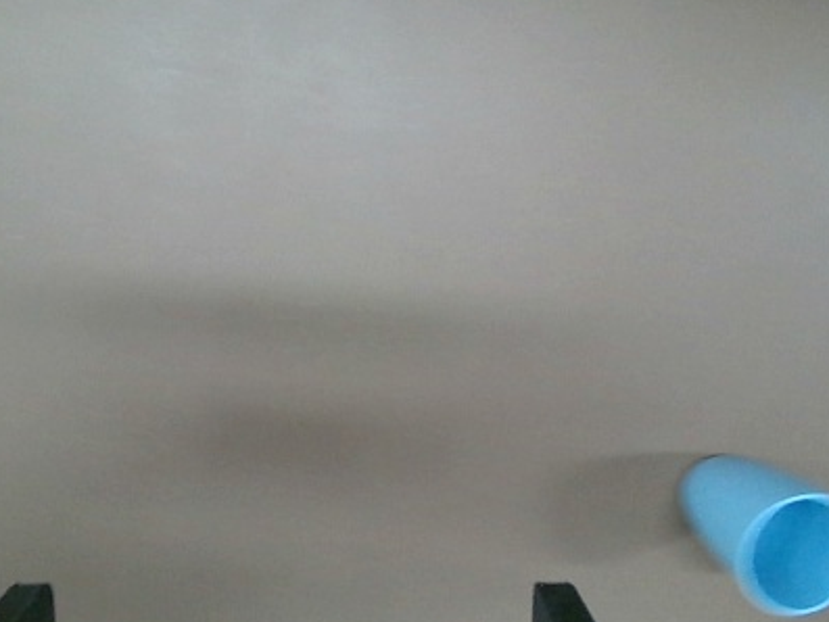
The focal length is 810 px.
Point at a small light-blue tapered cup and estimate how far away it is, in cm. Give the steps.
Pixel: (792, 541)
Edge pixels: (730, 570), (815, 485)
Size in pixels = √((815 − 730)² + (570 − 485)²) = 120 px
True size ≈ 7.6 cm
Distance = focal length × true size / size in pixels = 810 × 7.6 / 120 = 51.3 cm
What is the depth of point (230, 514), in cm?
56.9
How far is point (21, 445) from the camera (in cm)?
55.0
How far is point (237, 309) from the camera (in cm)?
54.6
